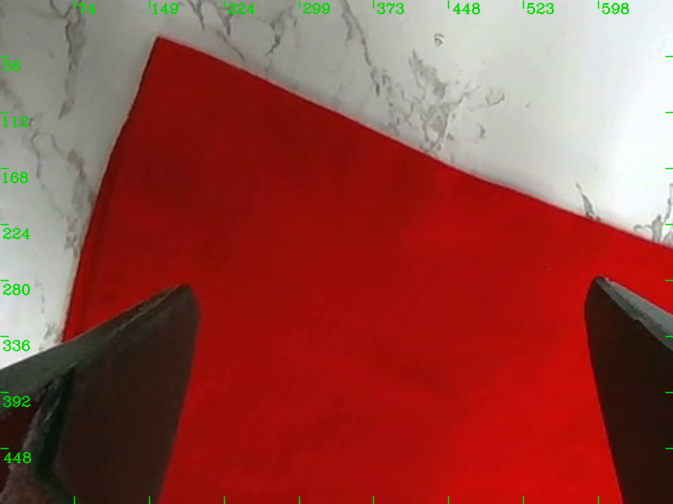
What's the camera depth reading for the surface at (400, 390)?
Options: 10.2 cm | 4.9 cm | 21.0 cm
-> 21.0 cm
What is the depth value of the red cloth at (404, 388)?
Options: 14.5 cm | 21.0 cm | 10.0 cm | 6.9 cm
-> 21.0 cm
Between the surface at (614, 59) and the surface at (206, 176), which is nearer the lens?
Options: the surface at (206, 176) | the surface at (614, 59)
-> the surface at (206, 176)
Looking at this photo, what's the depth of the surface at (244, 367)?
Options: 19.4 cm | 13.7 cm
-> 19.4 cm
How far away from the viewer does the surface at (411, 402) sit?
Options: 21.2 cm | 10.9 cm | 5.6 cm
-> 21.2 cm
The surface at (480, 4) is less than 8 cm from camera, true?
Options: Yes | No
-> No
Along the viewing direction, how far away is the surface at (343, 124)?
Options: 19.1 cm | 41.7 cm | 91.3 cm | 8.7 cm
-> 19.1 cm
